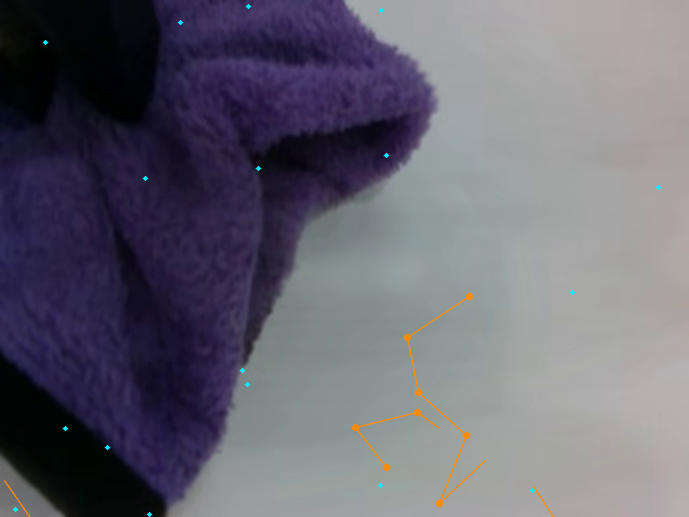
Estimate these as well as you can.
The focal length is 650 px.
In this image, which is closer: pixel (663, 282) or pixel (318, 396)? Should be pixel (318, 396).
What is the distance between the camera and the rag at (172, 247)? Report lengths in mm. 124 millimeters.
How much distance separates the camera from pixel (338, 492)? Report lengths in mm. The camera is 129 millimeters from pixel (338, 492).
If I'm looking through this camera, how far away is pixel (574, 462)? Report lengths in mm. 142 millimeters, roughly.
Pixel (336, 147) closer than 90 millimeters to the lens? No.
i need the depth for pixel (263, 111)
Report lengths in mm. Approximately 124 millimeters.
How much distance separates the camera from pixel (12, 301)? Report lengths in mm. 119 millimeters or so.
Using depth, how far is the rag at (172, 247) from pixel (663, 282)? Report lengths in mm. Estimated: 111 millimeters.
